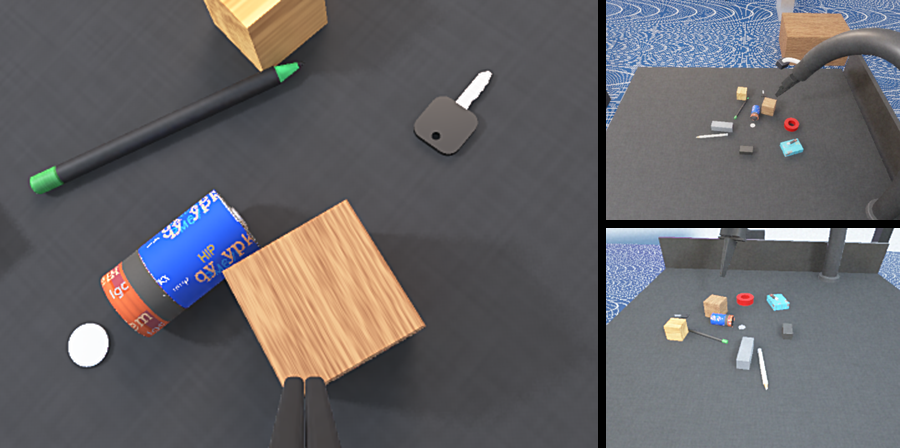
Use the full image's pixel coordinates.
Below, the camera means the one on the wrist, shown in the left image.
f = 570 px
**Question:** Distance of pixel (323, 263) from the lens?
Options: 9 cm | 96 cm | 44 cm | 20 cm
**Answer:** 20 cm

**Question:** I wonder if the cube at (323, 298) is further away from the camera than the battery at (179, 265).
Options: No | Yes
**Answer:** No

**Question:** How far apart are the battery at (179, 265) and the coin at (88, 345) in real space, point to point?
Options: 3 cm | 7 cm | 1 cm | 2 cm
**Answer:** 7 cm

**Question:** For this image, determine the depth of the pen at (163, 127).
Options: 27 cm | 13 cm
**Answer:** 27 cm

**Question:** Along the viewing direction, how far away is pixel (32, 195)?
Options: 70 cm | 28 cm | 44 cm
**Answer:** 28 cm

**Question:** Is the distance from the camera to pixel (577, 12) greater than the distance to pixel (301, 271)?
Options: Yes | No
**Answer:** Yes

